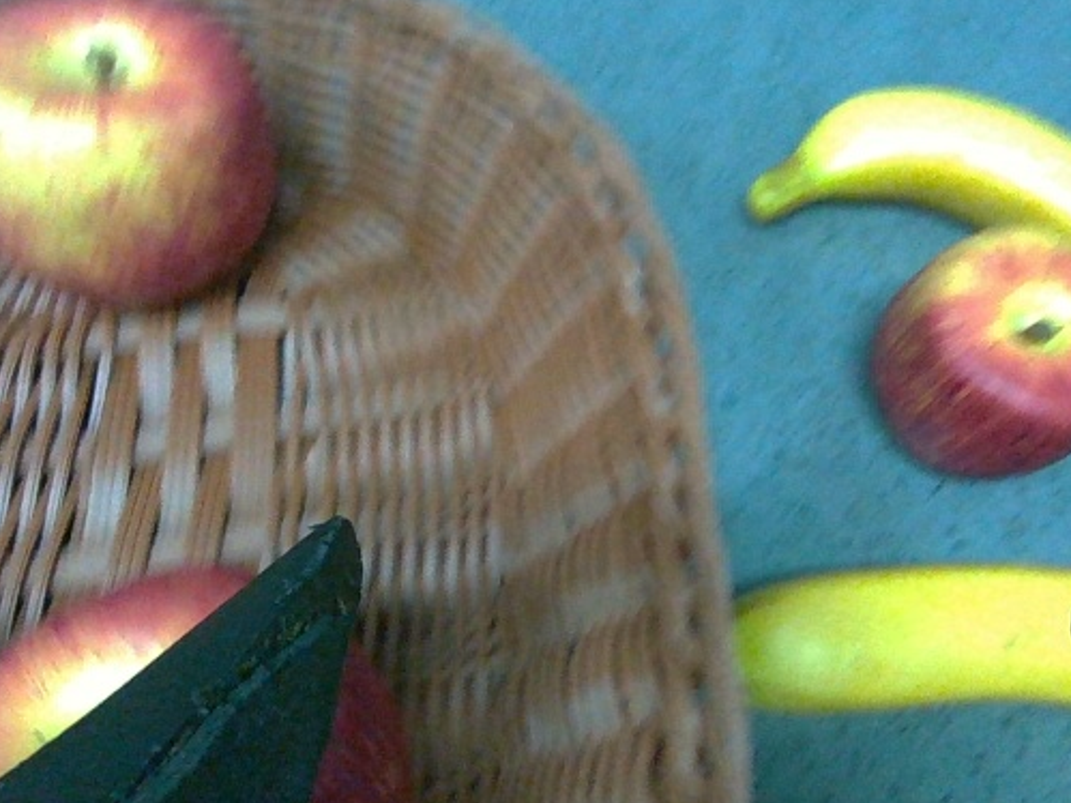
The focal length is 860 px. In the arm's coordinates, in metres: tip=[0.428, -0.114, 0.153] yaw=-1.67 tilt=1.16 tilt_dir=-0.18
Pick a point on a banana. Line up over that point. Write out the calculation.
Banana: at (932, 634)
Going straight down, the gripper lands at: (585, 703)
Error right in the image ≈ 0.087 m
Error up in the image ≈ 0.024 m
Image right, in the arm's axes = (cos(yaw), sin(yaw)) = (cos(-1.67), sin(-1.67)) = (-0.099, -0.995)
Image up, in the arm's axes = (-sin(yaw), cos(yaw)) = (0.995, -0.099)
Move = error right × image right + error up × image up = 0.087 × (-0.099, -0.995) + 0.024 × (0.995, -0.099) = (0.015, -0.089) m
New position = tip + move = (0.428, -0.114) + (0.015, -0.089) = (0.443, -0.203) m
Distance to move = √(0.015² + (-0.089)²) = 0.090 m
Lined up already (within 0.02 m)? 0.090 ≥ 0.02, so no
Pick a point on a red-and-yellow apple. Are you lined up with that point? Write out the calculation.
Red-and-yellow apple: at (110, 151)
Going straight down, the gripper lands at: (585, 703)
Error right in the image ≈ -0.112 m
Error up in the image ≈ 0.098 m
Image right, in the arm's axes = (cos(yaw), sin(yaw)) = (cos(-1.67), sin(-1.67)) = (-0.099, -0.995)
Image up, in the arm's axes = (-sin(yaw), cos(yaw)) = (0.995, -0.099)
Move = error right × image right + error up × image up = -0.112 × (-0.099, -0.995) + 0.098 × (0.995, -0.099) = (0.109, 0.102) m
New position = tip + move = (0.428, -0.114) + (0.109, 0.102) = (0.537, -0.012) m
Distance to move = √(0.109² + 0.102²) = 0.149 m
Lined up (within 0.02 m)? 0.149 ≥ 0.02, so no
